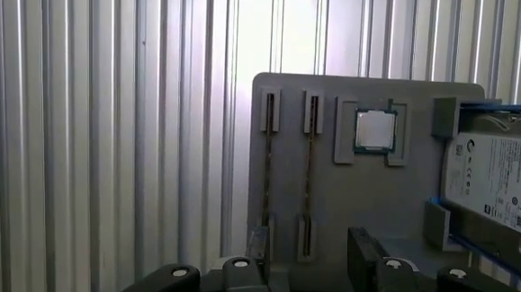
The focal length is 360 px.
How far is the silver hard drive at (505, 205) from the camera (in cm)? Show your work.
Actual size ≈ 9.9 cm
Edges: (505, 112), (505, 262)
Size in pixels = 262 - 112 = 150 px
Distance from the camera = focal length × actual size / size in pixels = 360 × 9.9 / 150 = 23.8 cm
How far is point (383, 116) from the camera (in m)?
0.30
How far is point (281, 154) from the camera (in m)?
0.31
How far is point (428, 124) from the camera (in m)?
0.31
